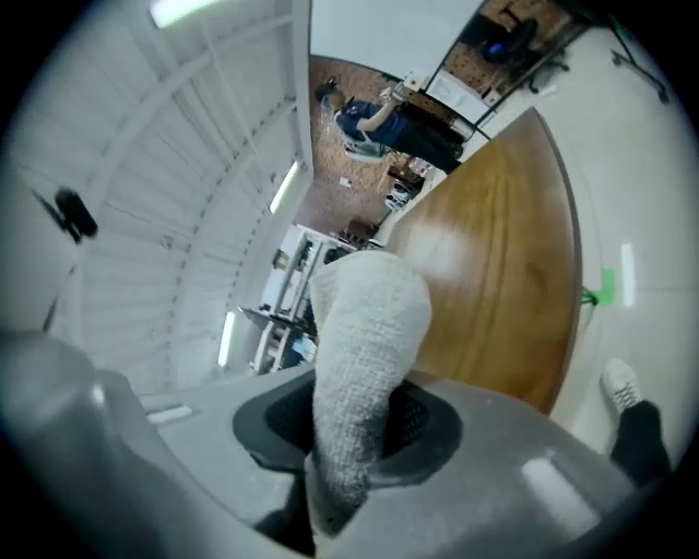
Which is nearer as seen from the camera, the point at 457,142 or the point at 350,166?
the point at 457,142

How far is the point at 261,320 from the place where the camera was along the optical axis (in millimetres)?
1684

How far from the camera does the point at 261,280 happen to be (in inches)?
147.63

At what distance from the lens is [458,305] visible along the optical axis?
0.584ft

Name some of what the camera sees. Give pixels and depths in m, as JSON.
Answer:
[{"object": "cloth", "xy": [366, 360], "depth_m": 0.067}]

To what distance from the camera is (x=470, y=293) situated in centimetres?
16.5

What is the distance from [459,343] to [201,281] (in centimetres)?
325.4

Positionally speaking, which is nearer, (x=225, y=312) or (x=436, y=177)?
(x=436, y=177)

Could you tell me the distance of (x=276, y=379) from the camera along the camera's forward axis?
0.240 ft

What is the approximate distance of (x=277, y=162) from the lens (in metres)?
2.875

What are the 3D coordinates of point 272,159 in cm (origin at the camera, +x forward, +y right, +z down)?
(266.0, -159.2, -240.1)

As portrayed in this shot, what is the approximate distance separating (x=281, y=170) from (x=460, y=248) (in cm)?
423.7

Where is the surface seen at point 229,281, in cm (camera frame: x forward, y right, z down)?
(298.4, -256.0, 0.9)

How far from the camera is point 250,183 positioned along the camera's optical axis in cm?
243.9

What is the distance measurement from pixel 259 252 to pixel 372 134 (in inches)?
133.27

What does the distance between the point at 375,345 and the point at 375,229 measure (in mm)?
5934

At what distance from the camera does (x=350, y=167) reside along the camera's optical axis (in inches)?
131.22

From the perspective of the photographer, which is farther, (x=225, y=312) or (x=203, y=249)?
(x=225, y=312)
